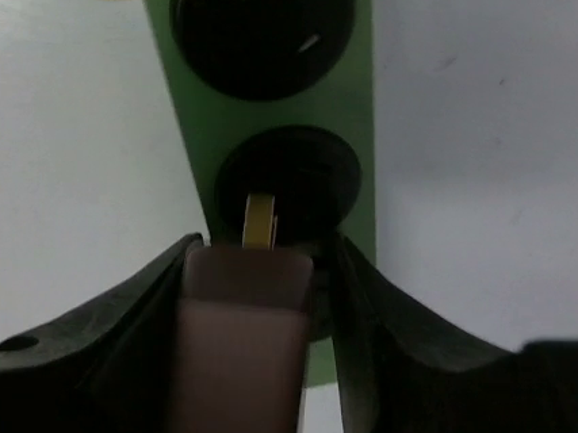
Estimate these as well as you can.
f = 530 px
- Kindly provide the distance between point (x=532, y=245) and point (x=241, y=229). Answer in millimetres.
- 129 mm.
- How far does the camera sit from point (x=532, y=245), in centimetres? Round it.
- 21 cm.
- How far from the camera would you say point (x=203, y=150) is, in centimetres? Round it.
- 12 cm.
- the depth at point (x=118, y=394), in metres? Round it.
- 0.08 m.
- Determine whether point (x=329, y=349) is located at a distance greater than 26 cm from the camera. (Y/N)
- N.
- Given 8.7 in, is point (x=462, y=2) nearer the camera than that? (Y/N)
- Y.
